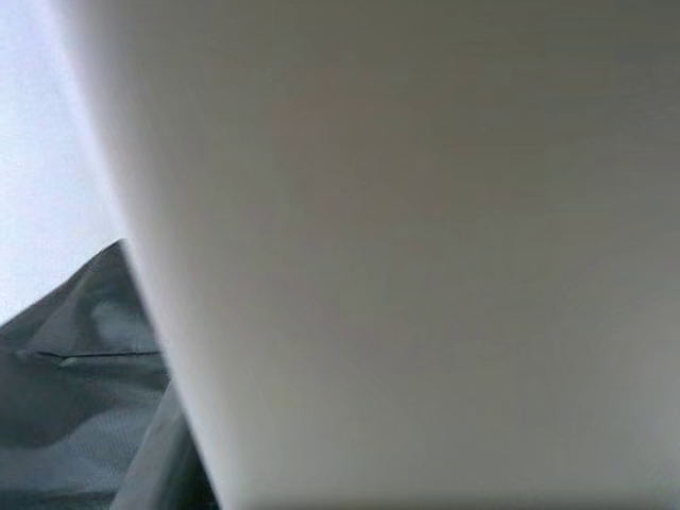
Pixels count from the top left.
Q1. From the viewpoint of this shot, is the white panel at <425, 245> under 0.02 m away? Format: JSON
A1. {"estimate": false}

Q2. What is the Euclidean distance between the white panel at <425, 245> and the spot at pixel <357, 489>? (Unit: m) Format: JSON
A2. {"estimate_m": 0.027}

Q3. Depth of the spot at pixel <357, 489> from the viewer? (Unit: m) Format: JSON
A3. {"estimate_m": 0.043}

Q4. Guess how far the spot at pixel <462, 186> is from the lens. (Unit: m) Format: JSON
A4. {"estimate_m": 0.029}

